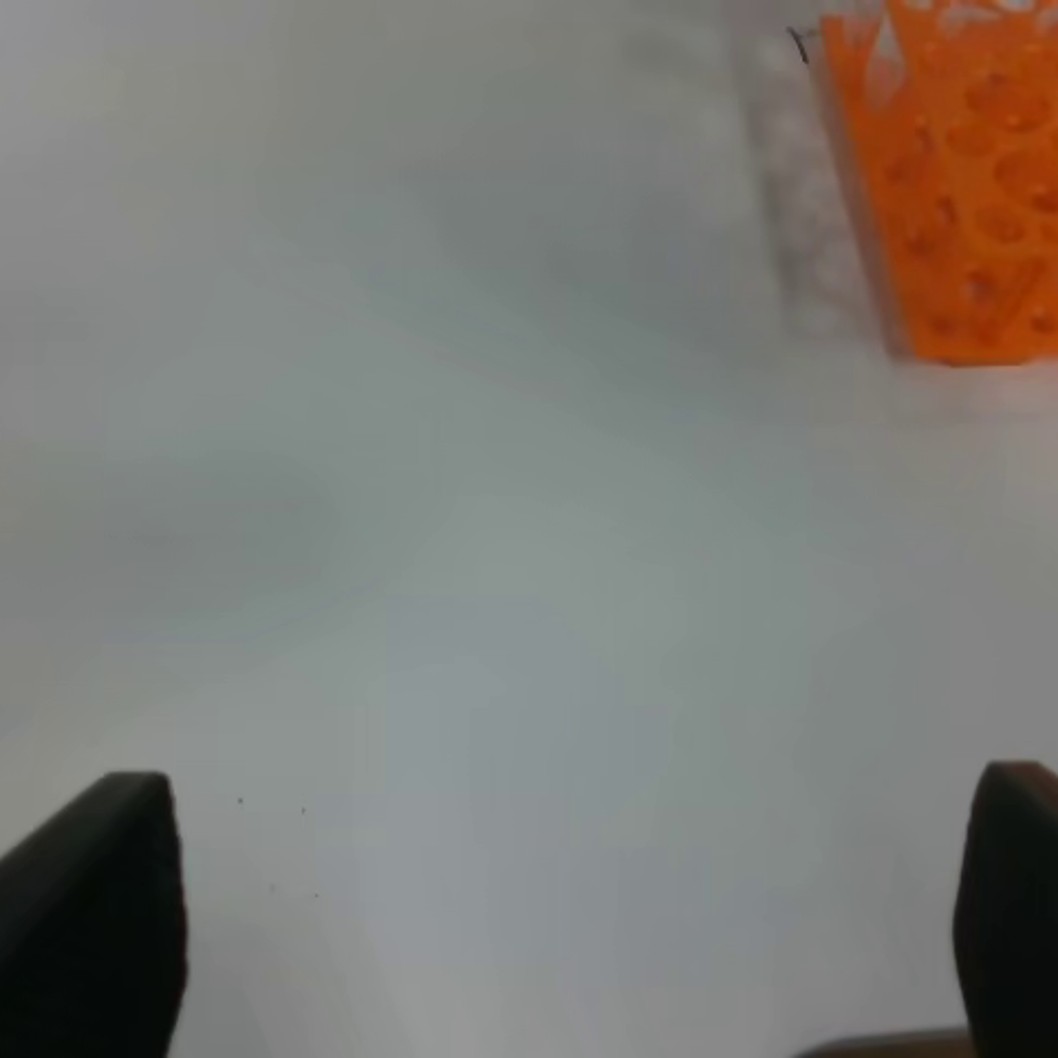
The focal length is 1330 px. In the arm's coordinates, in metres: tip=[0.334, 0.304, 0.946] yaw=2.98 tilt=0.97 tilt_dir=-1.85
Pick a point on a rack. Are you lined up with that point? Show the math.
Rack: at (1034, 179)
Where the gripper would land if lowered vertically: below the picture
Offset right in the picture: about 0.181 m
Offset up in the picture: about 0.277 m
Picture right, in the arm's axes = (cos(yaw), sin(yaw)) = (cos(2.98), sin(2.98)) = (-0.987, 0.161)
Picture up, in the arm's axes = (-sin(yaw), cos(yaw)) = (-0.161, -0.987)
Move = offset right * picture right + offset up * picture up = 0.181 * (-0.987, 0.161) + 0.277 * (-0.161, -0.987) = (-0.223, -0.244) m
Goal = tip + move = (0.334, 0.304) + (-0.223, -0.244) = (0.111, 0.060) m
Distance to move = sqrt((-0.223)^2 + (-0.244)^2) = 0.331 m
Lined up (within 0.02 m)? 0.331 >= 0.02, so no
